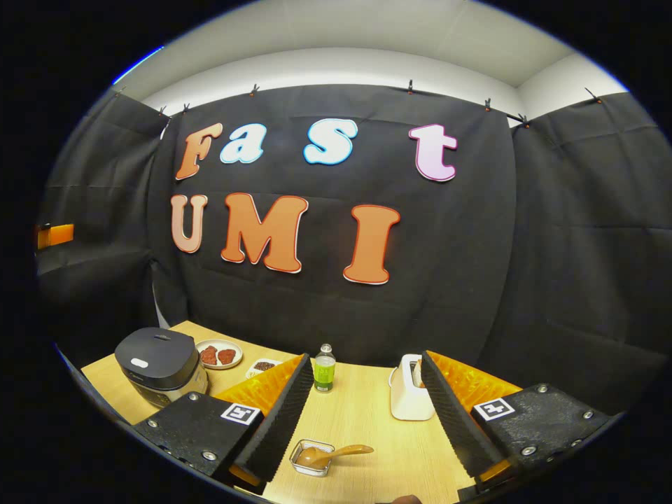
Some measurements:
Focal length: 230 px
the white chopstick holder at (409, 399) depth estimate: 40.1cm
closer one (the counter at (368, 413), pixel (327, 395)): The counter at (368, 413)
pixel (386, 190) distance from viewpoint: 74.1cm
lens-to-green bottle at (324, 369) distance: 55.7cm
